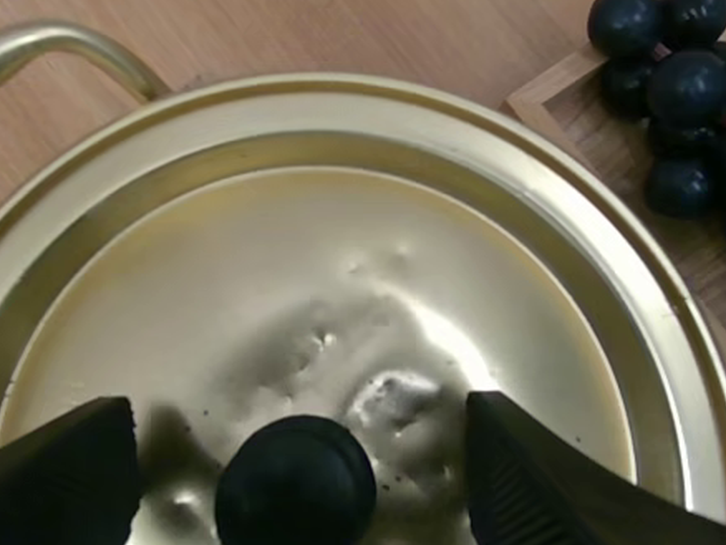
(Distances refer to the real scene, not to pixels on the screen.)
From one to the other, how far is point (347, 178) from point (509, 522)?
0.079 m

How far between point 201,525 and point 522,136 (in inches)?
4.01

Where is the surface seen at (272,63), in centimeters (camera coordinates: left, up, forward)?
(3.1, 7.3, 22.5)

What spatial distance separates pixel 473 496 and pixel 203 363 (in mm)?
59

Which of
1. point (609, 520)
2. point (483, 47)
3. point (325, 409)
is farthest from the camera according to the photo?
point (483, 47)

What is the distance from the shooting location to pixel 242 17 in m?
0.228

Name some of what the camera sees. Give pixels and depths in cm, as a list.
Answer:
- knob (295, 497): 10.0 cm

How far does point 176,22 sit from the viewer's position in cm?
22.8

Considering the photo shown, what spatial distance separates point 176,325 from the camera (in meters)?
0.135

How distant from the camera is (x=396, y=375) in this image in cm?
12.8

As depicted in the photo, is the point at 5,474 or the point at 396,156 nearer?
the point at 5,474

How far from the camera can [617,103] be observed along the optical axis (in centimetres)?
20.0

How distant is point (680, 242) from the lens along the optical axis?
200 millimetres

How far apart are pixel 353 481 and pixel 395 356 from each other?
0.108 ft

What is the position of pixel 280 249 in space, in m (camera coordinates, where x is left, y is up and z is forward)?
(0.017, 0.005, 0.138)

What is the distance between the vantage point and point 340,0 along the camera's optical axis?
0.229 metres

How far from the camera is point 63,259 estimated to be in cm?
13.8

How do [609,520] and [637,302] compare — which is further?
[637,302]
